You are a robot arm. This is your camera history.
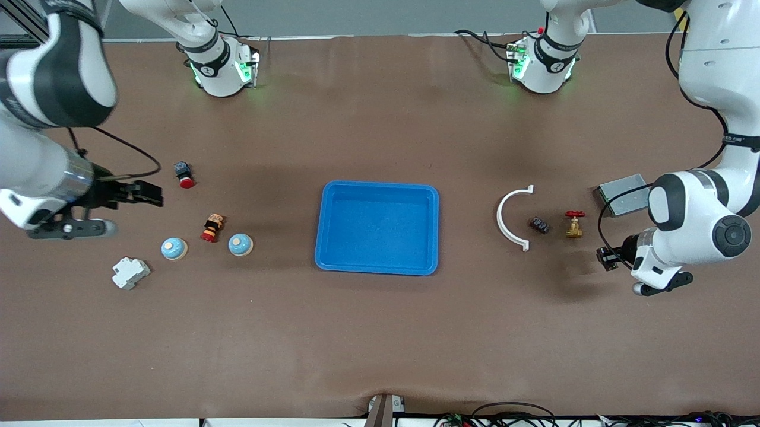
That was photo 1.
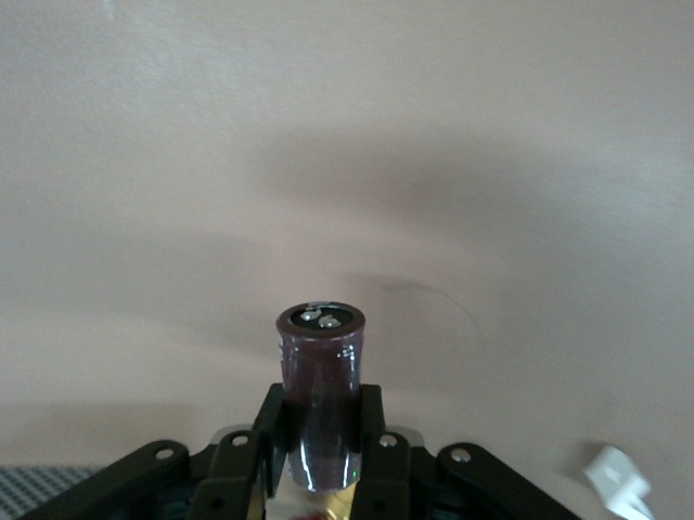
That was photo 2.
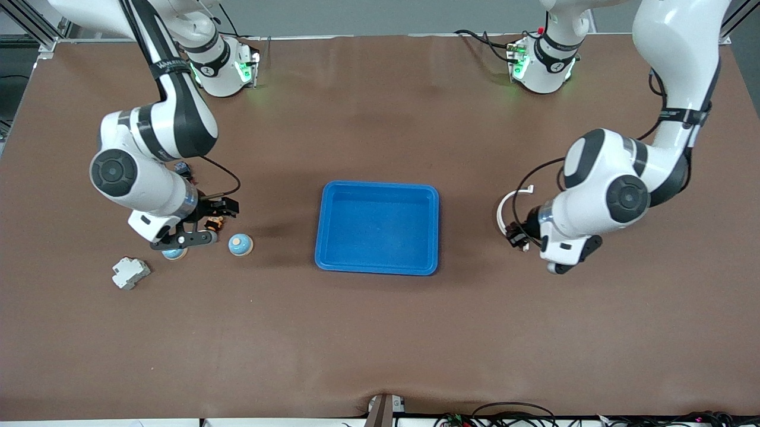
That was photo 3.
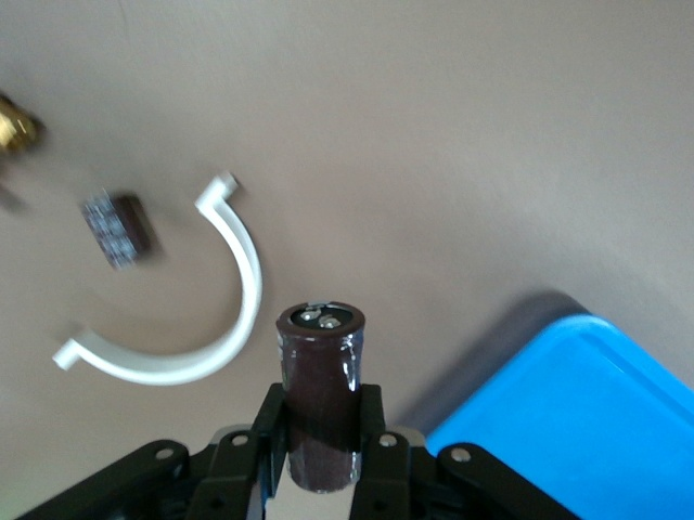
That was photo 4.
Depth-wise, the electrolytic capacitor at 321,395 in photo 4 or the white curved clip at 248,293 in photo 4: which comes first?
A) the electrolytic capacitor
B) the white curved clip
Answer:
A) the electrolytic capacitor
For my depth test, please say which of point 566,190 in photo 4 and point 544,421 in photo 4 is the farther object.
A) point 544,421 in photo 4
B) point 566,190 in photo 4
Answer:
A) point 544,421 in photo 4
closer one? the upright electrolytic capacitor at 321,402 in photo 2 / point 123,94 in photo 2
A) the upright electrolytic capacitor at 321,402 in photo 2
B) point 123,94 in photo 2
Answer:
A) the upright electrolytic capacitor at 321,402 in photo 2
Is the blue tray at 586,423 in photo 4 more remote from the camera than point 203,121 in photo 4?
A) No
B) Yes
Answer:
B) Yes
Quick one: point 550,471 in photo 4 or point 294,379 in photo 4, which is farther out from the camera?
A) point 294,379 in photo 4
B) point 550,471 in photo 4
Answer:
B) point 550,471 in photo 4
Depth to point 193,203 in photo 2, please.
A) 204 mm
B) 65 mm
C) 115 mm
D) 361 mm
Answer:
A) 204 mm
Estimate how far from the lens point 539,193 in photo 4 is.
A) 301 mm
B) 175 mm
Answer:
A) 301 mm
